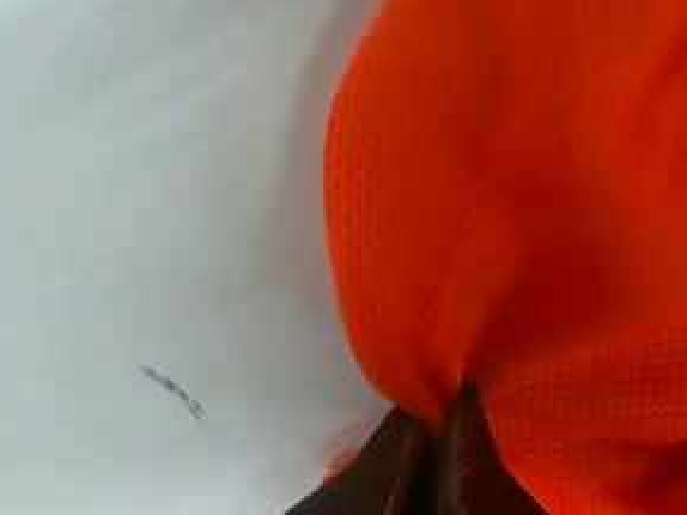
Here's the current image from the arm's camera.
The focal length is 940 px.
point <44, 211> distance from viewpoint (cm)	13
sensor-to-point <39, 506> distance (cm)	16
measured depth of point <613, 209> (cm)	12
